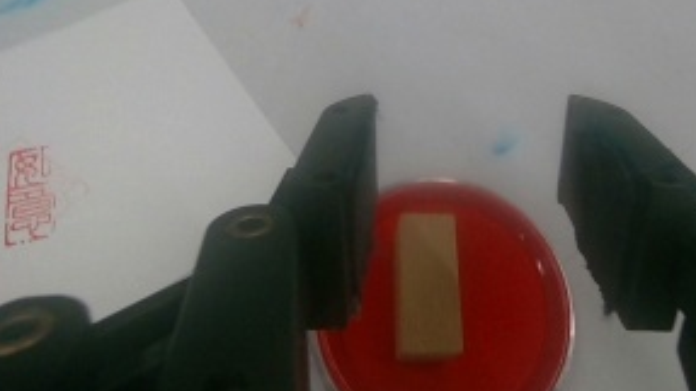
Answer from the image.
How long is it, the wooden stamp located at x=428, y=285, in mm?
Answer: 36
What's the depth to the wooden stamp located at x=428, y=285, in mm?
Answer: 131
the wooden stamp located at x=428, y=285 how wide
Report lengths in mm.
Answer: 16
